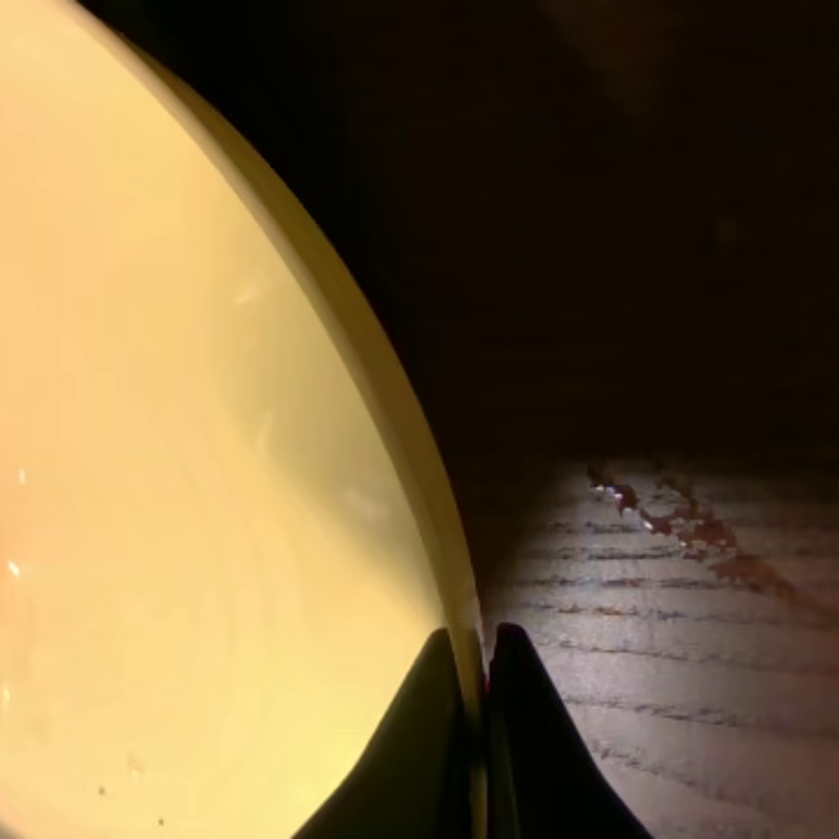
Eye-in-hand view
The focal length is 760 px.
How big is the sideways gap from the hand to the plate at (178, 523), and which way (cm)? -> left by 4.4
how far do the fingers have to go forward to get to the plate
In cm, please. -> 2.6
